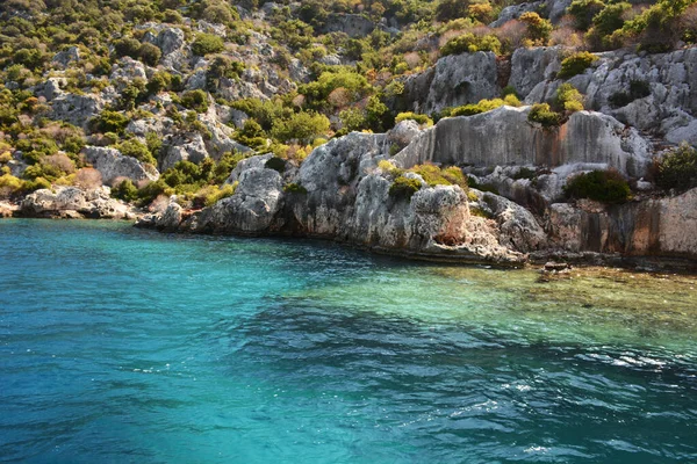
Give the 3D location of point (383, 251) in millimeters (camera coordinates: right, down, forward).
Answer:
(2605, 1409, 33031)

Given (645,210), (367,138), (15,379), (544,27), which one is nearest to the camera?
(15,379)

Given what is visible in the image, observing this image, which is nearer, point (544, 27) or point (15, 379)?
point (15, 379)

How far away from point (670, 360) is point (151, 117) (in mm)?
81200

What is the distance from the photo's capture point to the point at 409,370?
458 inches

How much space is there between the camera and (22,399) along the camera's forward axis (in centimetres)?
948

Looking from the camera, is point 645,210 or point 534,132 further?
point 534,132

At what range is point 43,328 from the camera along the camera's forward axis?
1412 cm

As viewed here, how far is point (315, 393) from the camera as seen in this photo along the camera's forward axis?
401 inches

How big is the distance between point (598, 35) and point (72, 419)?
172 ft

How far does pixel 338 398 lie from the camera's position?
32.8ft

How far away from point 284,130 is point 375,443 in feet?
163

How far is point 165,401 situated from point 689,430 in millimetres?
10546

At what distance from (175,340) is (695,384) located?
1380 cm

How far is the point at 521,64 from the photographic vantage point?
1895 inches

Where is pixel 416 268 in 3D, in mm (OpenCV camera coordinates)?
(4108, 2212, 27156)

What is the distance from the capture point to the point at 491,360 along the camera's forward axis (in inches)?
487

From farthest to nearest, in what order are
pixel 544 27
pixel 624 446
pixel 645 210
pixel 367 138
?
pixel 544 27, pixel 367 138, pixel 645 210, pixel 624 446

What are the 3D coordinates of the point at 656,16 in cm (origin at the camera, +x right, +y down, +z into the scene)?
(2583, -1805, 3762)

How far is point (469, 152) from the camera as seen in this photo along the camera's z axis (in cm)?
3678

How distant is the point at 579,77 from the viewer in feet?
127

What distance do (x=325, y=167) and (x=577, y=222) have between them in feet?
73.2

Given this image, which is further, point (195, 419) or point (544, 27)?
point (544, 27)
